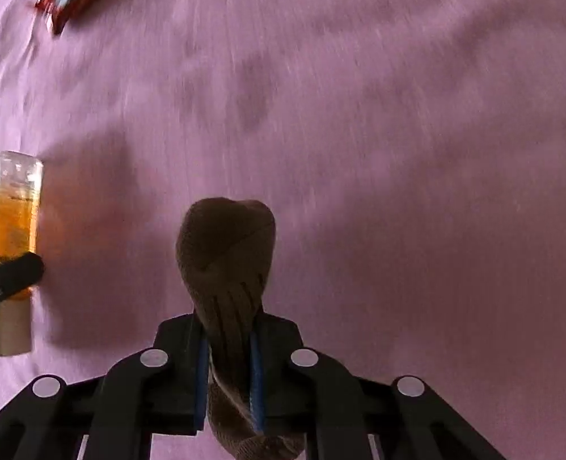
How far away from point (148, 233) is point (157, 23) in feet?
0.368

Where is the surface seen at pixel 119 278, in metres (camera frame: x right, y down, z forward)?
(-0.084, 0.026, 0.166)

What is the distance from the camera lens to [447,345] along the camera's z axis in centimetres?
13.8

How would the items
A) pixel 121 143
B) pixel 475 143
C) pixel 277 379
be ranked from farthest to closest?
pixel 121 143 > pixel 475 143 > pixel 277 379

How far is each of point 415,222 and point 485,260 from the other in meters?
0.038

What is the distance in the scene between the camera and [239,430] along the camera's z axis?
0.099 m

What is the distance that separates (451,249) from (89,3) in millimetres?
242

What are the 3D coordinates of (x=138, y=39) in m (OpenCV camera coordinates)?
(-0.075, -0.102, 0.155)

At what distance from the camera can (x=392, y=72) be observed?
0.440ft

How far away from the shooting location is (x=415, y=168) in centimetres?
13.6

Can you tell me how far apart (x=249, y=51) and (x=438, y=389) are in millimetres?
179

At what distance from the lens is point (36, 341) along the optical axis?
0.184 m

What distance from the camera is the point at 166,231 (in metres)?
0.159

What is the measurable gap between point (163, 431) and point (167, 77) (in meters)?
0.153

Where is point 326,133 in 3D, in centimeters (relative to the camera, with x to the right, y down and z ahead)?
(1.9, -4.0, 14.2)

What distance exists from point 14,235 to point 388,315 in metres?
0.196

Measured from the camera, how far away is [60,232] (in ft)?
0.570

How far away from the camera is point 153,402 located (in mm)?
67

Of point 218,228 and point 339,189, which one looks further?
point 339,189

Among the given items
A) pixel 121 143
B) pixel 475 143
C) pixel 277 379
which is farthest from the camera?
pixel 121 143

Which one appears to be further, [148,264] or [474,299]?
[148,264]

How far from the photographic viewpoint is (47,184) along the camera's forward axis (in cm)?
17.4
